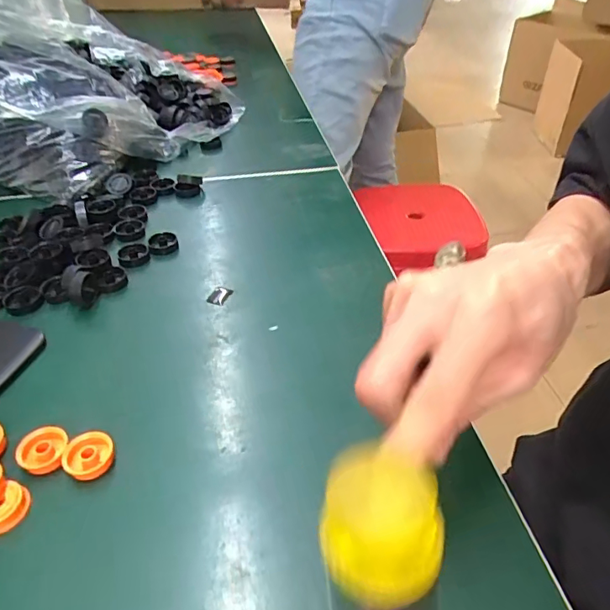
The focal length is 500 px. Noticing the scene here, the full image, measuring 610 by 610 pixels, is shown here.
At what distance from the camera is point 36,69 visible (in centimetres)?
47.6

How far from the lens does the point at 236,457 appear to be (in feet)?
0.914

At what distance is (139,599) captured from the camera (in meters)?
0.224

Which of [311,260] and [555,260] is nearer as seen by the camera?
[555,260]

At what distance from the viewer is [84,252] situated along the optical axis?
40.4 cm

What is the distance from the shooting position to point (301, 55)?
2.784 ft

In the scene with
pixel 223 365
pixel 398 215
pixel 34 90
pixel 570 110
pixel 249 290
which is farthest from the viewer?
pixel 570 110

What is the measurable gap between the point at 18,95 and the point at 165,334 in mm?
294

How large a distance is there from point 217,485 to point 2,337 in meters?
0.193

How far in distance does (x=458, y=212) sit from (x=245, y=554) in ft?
3.113

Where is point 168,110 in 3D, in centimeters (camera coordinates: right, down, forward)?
(-16.6, -23.7, 60.7)

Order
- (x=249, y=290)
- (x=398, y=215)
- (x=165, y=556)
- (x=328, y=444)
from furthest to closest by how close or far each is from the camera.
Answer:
1. (x=398, y=215)
2. (x=249, y=290)
3. (x=328, y=444)
4. (x=165, y=556)

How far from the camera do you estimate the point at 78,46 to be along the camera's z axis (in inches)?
23.44

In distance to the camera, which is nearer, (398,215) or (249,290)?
(249,290)

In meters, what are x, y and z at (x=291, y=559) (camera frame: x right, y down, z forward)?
(-0.006, 0.121, 0.237)

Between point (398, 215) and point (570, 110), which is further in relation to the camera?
point (570, 110)

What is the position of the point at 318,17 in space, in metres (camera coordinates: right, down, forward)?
(0.021, -0.460, 0.797)

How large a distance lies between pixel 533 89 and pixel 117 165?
2.287m

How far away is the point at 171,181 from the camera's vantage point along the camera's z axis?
20.52 inches

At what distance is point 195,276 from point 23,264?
0.135 metres

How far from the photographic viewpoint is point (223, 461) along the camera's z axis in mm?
276

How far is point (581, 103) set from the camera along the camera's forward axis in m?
2.039

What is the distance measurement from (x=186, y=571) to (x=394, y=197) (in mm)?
909
